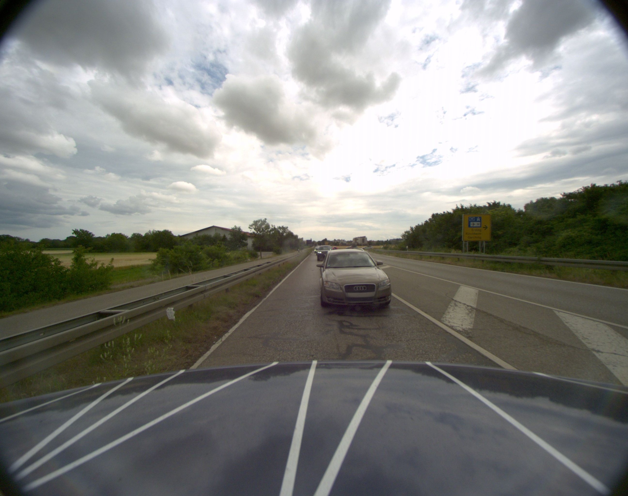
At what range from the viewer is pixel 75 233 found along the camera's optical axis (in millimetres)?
71350

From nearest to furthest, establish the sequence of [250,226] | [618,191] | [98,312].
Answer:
1. [98,312]
2. [618,191]
3. [250,226]

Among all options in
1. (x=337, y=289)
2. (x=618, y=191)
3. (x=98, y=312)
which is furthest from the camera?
(x=618, y=191)

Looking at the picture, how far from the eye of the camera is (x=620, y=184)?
1884 cm

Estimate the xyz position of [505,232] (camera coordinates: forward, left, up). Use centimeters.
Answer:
(2352, -2024, 191)

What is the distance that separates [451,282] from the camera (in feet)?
30.2

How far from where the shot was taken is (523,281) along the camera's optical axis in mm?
8826

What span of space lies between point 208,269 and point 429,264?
57.5 feet

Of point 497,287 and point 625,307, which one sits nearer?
point 625,307

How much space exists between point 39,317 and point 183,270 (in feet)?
33.6

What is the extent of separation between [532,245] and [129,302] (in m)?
26.8

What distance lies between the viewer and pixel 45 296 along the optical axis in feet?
24.7

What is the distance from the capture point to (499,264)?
12.2m

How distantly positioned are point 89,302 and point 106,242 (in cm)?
9098

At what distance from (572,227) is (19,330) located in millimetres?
30559

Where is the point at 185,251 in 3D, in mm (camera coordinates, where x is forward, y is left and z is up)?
(16882, 9896, -46)

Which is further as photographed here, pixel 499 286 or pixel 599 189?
pixel 599 189

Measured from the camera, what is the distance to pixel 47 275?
742cm

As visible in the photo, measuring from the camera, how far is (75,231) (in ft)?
235

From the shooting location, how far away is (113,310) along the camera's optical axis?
6.50m

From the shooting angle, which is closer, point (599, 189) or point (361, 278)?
point (361, 278)

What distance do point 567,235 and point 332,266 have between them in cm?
2042

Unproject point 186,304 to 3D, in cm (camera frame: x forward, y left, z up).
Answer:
(422, 245, -104)
